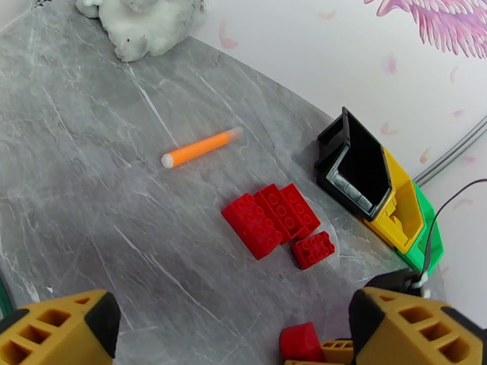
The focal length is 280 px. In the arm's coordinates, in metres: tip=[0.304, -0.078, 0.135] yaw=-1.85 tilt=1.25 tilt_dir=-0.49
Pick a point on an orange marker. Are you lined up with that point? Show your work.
Orange marker: pixel (181, 156)
Spot straight below the gripper: (148, 331)
Gap right in the picture ≈ 0.003 m
Gap up in the picture ≈ 0.174 m
Picture right, in the arm's axes = (cos(yaw), sin(yaw)) = (cos(-1.85), sin(-1.85)) = (-0.276, -0.961)
Picture up, in the arm's axes = (-sin(yaw), cos(yaw)) = (0.961, -0.276)
Move = gap right · picture right + gap up · picture up = 0.003 · (-0.276, -0.961) + 0.174 · (0.961, -0.276) = (0.166, -0.051) m
New position = tip + move = (0.304, -0.078) + (0.166, -0.051) = (0.470, -0.129) m
Length of the move = √(0.166² + (-0.051)²) = 0.174 m
Lined up (within 0.02 m)? 0.174 ≥ 0.02, so no
